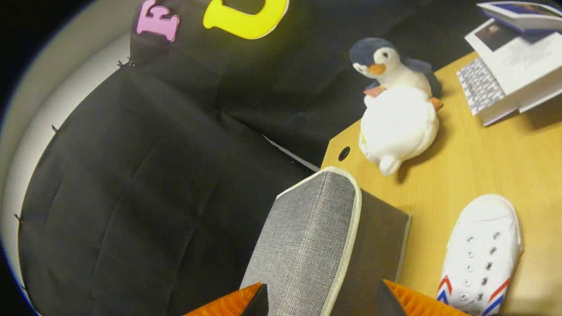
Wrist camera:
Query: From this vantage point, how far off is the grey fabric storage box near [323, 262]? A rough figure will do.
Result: 19 cm or so.
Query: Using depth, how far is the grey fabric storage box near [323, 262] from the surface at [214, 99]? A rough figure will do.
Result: Around 107 cm.
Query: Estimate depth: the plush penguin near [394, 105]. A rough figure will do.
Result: 34 cm or so.
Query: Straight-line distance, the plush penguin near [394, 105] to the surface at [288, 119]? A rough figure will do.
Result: 67 cm or so.
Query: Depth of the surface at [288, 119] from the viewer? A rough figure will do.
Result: Around 99 cm.
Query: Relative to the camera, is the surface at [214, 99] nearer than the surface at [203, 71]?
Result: No.
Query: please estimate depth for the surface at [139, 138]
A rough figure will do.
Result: Depth: 95 cm.
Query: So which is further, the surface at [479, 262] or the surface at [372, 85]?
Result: The farther one is the surface at [372, 85].
